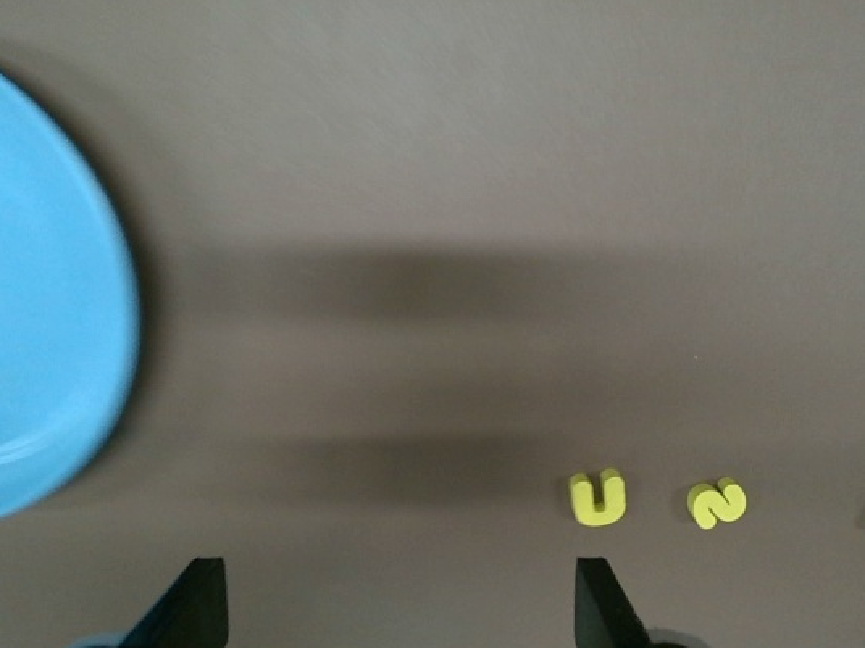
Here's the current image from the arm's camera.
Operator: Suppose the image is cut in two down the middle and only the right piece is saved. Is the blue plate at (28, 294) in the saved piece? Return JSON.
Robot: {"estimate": "no"}
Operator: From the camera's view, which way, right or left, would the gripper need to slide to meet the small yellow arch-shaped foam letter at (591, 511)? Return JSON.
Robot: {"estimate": "right"}
